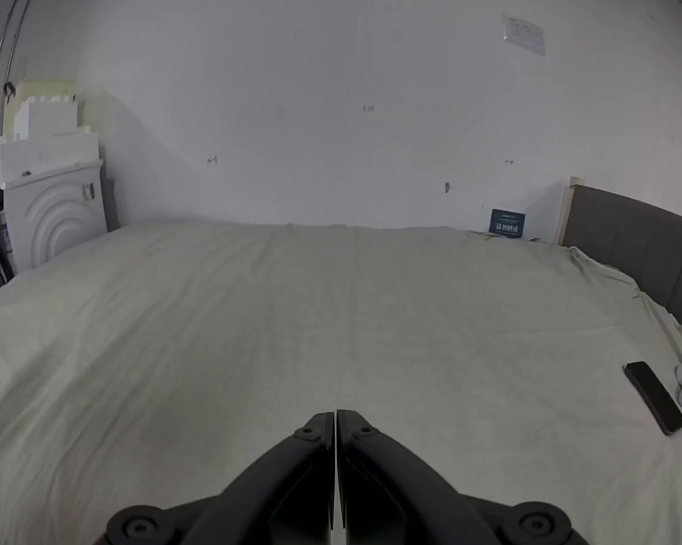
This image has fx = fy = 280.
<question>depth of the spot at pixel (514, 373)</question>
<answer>~12.4 in</answer>
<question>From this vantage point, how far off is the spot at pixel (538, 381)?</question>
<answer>~11.7 in</answer>
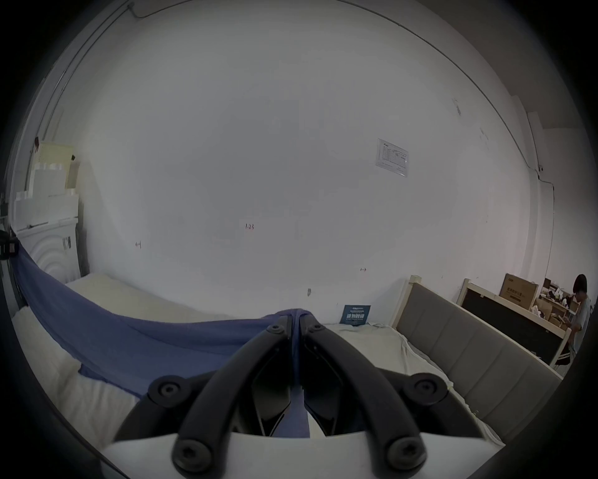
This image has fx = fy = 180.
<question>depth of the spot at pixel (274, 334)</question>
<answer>~3.2 in</answer>
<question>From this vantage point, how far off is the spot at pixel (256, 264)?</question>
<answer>~32.7 in</answer>
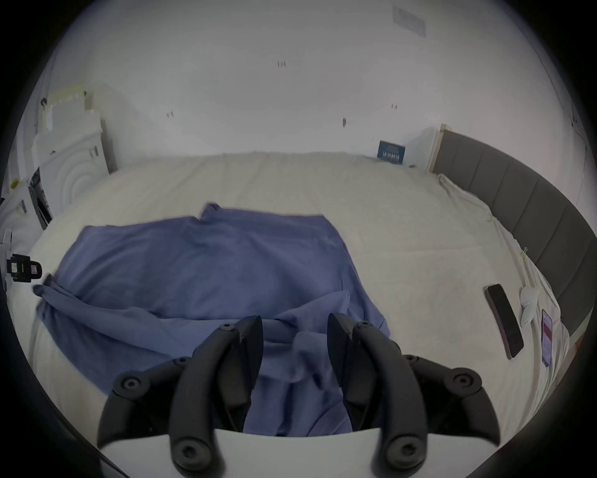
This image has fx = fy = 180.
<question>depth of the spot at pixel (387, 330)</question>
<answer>~6.5 in</answer>
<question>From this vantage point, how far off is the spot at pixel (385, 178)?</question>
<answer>~22.1 in</answer>
